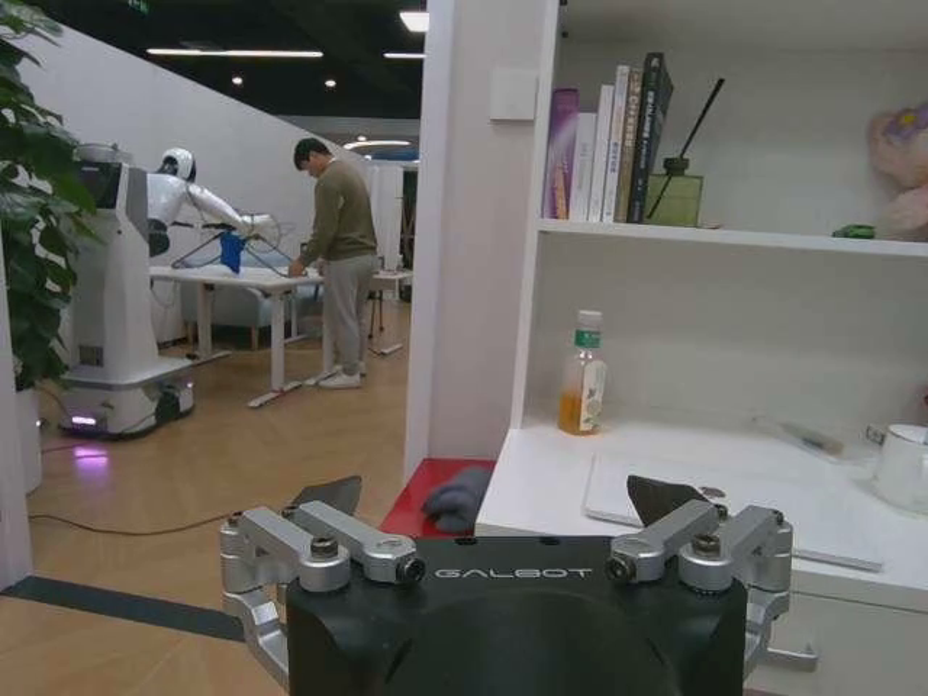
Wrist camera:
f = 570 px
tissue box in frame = No.
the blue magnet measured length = Not in this picture.
